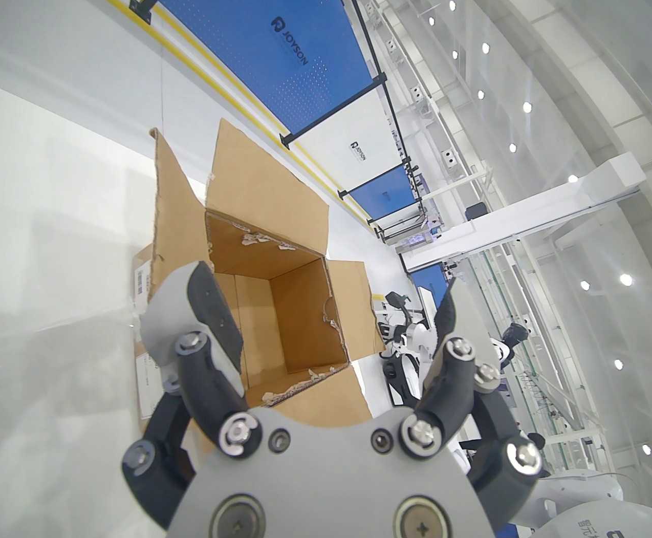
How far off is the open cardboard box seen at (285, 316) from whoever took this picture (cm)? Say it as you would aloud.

fifty-seven centimetres

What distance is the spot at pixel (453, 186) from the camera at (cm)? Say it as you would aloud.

six hundred twenty-three centimetres

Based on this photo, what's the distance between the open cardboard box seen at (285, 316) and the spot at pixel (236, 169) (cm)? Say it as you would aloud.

thirty-five centimetres

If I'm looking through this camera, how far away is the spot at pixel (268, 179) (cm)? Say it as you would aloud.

thirty-nine centimetres

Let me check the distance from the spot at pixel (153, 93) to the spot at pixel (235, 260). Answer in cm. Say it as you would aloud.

one hundred forty-four centimetres

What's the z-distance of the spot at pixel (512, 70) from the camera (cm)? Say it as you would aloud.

five hundred forty-seven centimetres

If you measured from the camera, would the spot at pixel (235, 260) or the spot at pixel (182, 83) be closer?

the spot at pixel (235, 260)

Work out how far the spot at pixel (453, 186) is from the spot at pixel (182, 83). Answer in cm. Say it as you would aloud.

six hundred forty-two centimetres

